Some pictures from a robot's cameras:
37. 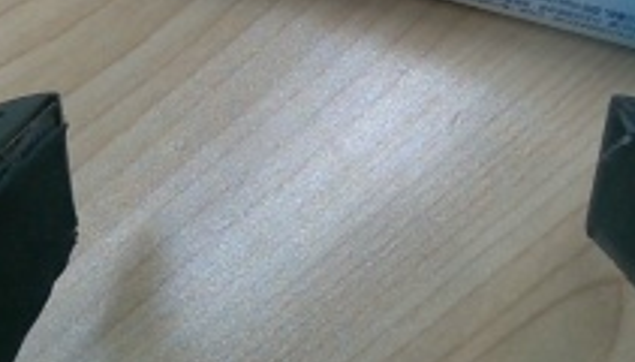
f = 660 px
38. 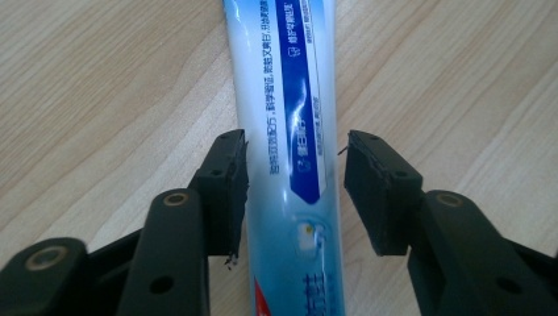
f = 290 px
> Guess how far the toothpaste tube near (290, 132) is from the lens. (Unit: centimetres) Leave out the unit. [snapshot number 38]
10.7
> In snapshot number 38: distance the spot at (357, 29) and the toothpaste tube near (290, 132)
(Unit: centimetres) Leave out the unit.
7.7
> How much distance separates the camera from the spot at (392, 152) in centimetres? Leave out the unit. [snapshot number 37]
13.2
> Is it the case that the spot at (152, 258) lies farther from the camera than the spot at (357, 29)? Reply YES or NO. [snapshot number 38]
NO
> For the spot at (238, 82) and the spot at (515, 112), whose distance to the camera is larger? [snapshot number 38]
spot at (515, 112)
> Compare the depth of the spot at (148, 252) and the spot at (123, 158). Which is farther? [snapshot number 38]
spot at (123, 158)
